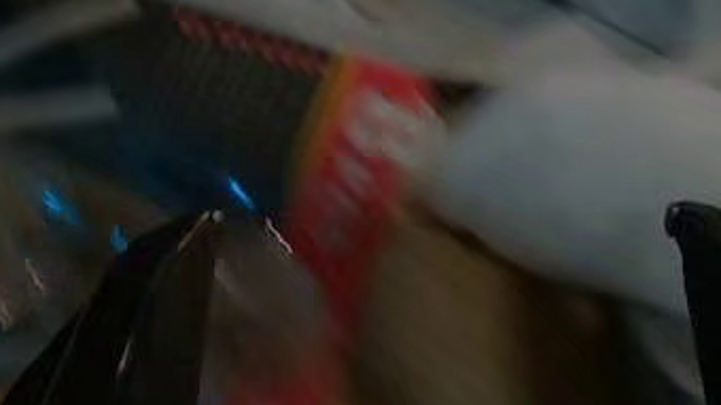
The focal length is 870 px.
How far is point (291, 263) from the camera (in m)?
0.12
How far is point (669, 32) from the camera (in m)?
0.14
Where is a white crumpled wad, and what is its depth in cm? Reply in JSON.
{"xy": [616, 157], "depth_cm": 12.1}
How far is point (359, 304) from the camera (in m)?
0.12
